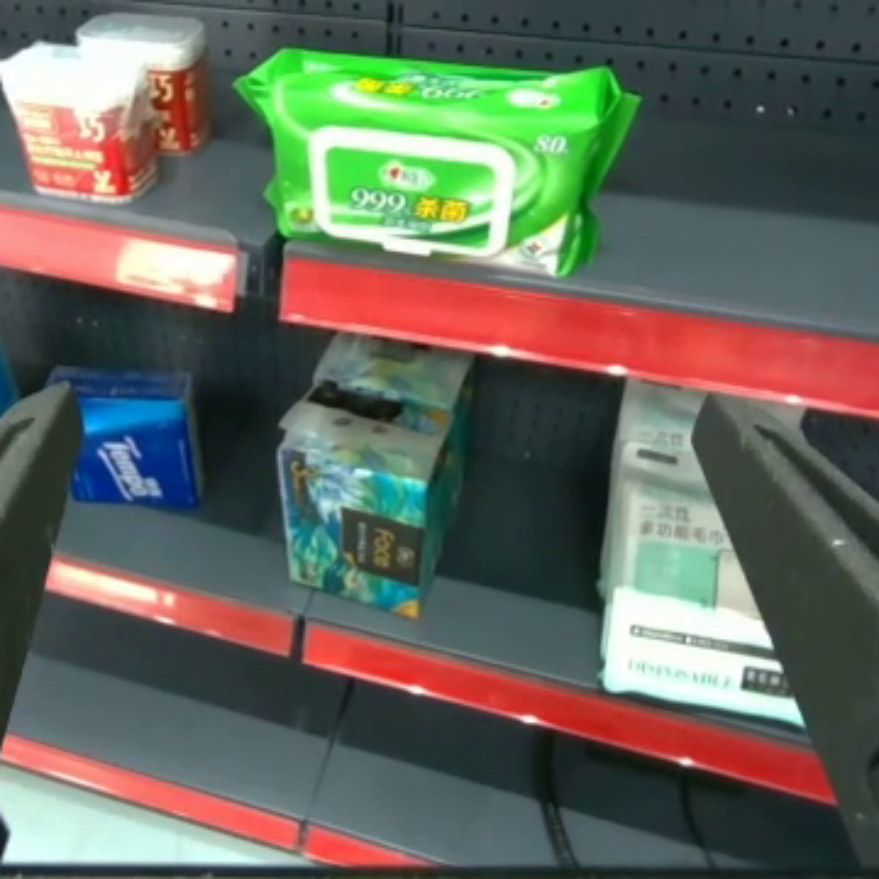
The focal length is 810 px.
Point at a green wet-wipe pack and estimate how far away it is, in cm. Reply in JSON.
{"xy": [440, 157], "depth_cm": 42.4}
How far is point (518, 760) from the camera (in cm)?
100.4
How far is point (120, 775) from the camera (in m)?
0.973
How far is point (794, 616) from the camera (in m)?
0.099
